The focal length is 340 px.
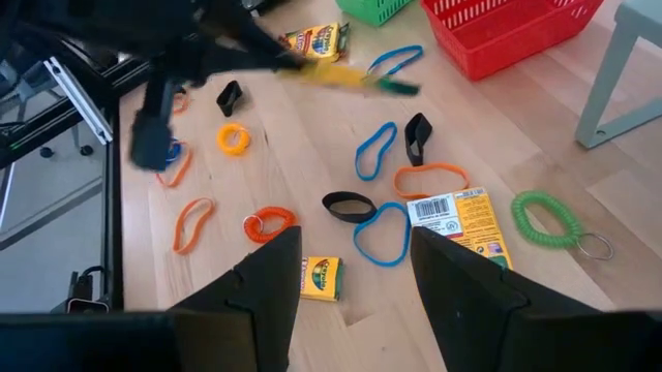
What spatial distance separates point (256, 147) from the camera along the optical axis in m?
0.435

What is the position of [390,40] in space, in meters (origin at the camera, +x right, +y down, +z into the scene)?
(0.081, -0.192, 0.447)

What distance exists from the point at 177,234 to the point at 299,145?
0.601ft

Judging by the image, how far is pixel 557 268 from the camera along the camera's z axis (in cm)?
26.1

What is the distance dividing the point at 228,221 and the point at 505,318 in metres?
0.364

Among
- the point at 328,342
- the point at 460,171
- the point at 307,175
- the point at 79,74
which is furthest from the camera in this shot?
the point at 79,74

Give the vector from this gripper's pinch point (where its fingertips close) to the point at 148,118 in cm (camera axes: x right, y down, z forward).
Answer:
(-11.4, -5.6, 8.1)

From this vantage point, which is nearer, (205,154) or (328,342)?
(328,342)

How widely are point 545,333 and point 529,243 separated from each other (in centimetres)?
26.0

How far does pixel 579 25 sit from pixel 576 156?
0.504 ft

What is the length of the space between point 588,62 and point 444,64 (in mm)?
140

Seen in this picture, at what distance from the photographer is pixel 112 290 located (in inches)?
15.51

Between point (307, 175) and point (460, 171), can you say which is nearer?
point (460, 171)

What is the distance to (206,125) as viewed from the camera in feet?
1.610

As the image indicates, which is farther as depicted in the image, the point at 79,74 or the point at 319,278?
the point at 79,74

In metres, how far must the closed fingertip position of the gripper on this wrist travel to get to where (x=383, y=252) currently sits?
0.212

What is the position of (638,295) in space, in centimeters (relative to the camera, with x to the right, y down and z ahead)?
(21.9, 7.8, 23.6)

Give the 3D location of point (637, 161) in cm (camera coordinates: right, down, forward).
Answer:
(25.7, -1.9, 27.8)

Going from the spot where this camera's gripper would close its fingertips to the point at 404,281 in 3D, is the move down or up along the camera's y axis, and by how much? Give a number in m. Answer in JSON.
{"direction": "down", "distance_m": 0.067}

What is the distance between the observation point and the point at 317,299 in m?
0.305

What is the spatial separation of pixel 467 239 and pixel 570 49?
0.243m

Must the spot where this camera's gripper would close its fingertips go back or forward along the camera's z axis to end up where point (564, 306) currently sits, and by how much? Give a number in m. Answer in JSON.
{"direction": "back", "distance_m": 0.048}

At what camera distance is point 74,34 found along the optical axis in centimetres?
17.7

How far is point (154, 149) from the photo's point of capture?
0.192 metres

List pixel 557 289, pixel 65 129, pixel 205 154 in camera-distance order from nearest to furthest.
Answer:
pixel 557 289, pixel 205 154, pixel 65 129

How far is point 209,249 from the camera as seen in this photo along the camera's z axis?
382 millimetres

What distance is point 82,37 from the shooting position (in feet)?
0.587
